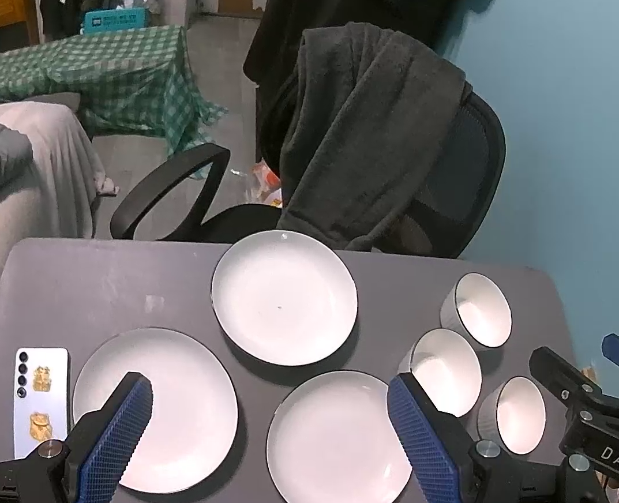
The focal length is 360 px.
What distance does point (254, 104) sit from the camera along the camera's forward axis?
1.689 meters

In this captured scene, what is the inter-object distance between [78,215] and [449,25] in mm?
1316

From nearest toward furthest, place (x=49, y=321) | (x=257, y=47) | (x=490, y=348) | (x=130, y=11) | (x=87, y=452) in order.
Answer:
(x=87, y=452) → (x=49, y=321) → (x=490, y=348) → (x=257, y=47) → (x=130, y=11)

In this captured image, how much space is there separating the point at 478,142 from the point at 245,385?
0.495 meters

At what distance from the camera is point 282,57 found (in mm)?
956

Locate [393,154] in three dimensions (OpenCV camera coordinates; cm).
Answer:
(14.4, -16.4, 57.3)

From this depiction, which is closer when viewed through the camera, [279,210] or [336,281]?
[336,281]

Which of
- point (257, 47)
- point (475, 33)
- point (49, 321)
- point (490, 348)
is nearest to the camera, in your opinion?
point (49, 321)

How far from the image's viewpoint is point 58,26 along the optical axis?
124.2cm

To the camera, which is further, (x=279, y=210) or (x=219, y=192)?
(x=219, y=192)

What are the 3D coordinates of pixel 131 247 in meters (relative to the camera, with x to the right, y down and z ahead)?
(-0.221, -0.008, 0.403)

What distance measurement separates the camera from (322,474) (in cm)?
31.7

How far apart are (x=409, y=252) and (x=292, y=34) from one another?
0.697 meters

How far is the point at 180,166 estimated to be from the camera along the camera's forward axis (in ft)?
1.877

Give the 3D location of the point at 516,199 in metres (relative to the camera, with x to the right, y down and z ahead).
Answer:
(0.467, -0.125, 0.697)

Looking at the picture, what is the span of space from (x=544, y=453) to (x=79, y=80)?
1.737 m

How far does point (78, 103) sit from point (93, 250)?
3.758 ft

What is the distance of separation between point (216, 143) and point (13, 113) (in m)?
0.870

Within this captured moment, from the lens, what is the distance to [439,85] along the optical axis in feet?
1.602

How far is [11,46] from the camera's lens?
125.2 cm

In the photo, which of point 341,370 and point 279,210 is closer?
point 341,370

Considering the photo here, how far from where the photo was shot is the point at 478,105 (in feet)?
1.616

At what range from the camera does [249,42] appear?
209.1 centimetres
